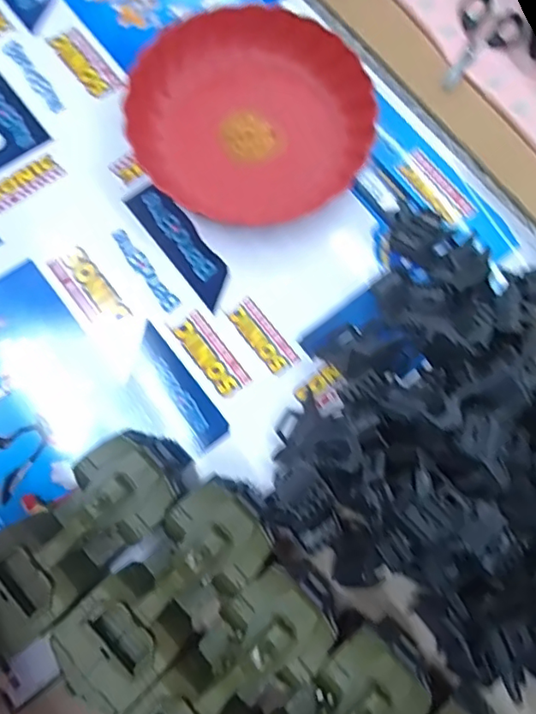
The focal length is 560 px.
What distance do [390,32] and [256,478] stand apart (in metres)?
0.52

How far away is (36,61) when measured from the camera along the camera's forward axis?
1.952 ft

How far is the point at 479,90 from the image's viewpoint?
0.59 meters

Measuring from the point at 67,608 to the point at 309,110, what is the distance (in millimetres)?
509

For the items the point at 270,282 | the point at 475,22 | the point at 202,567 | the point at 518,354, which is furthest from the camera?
the point at 475,22

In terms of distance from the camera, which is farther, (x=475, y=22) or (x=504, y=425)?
(x=475, y=22)

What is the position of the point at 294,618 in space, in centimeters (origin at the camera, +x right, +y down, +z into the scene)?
(2.0, 19.3, 41.7)

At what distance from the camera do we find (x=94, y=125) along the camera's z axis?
0.58 m

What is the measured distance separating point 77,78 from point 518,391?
54.1cm

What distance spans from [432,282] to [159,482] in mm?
309

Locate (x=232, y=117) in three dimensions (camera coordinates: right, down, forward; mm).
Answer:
(-38, -254, 588)

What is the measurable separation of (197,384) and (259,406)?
6.1 centimetres

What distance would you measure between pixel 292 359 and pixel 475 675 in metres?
0.30

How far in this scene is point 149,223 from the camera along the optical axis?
1.835ft

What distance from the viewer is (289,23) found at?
0.57 meters

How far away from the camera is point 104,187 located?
561mm

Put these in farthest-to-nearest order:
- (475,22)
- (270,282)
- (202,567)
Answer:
1. (475,22)
2. (270,282)
3. (202,567)

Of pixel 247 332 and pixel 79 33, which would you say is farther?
pixel 79 33

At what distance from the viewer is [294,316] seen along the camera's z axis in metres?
0.54

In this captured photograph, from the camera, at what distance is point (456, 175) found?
0.58 m

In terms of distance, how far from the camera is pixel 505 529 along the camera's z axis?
0.44 metres

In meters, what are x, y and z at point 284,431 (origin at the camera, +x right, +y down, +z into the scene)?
(0.015, 0.067, 0.510)

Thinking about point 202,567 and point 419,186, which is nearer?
point 202,567
